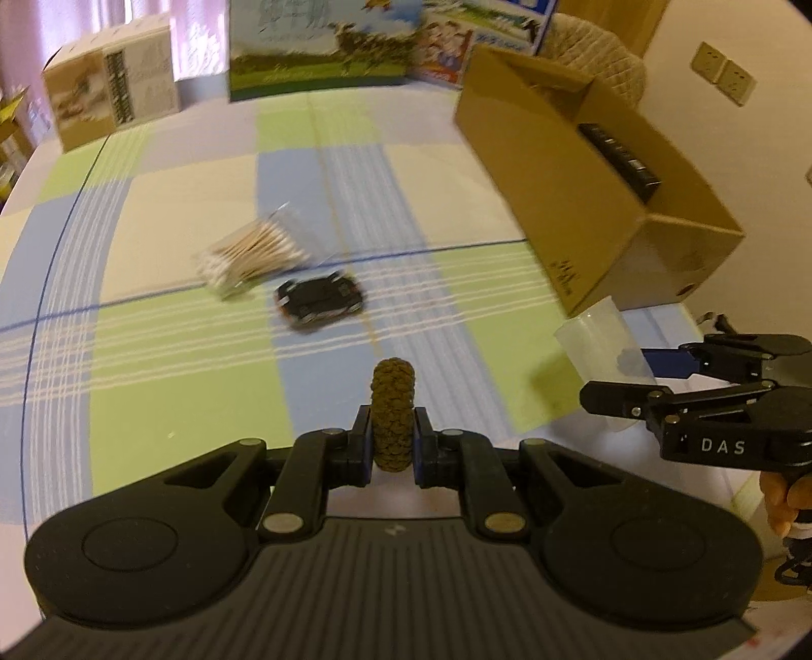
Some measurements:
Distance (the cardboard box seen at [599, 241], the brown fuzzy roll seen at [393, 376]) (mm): 226
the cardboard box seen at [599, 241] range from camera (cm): 26.7
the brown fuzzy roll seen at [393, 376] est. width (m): 0.015
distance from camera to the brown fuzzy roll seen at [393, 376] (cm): 13.6
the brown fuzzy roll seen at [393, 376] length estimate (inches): 1.6
